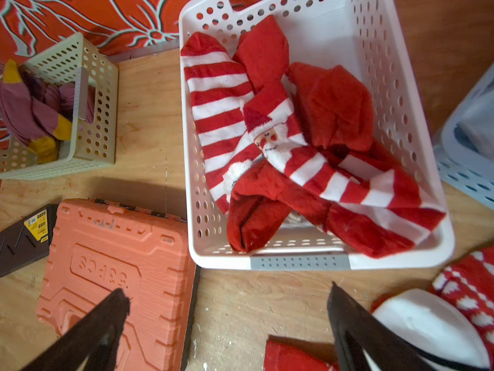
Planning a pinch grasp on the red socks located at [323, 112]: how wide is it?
6.4 cm
